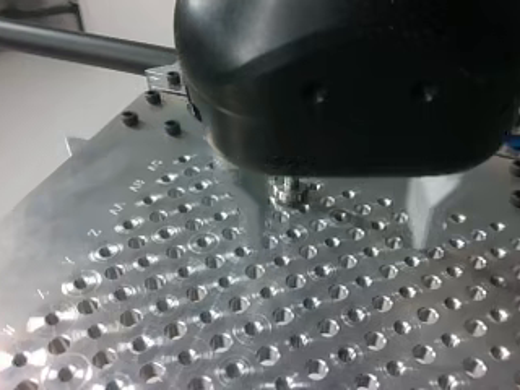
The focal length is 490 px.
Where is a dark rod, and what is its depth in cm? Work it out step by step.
Position in the image: (88, 49)
Edges: (61, 58), (65, 31)
Span in pixels = √((65 − 61)² + (58 − 31)²) = 27 px
Physical span ≈ 2.6 cm
Depth = focal length × physical span ÷ span in pixels = 490 × 2.6 ÷ 27 = 47.2 cm
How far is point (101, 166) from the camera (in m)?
0.287
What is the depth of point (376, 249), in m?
0.247
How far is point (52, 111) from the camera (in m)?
1.577
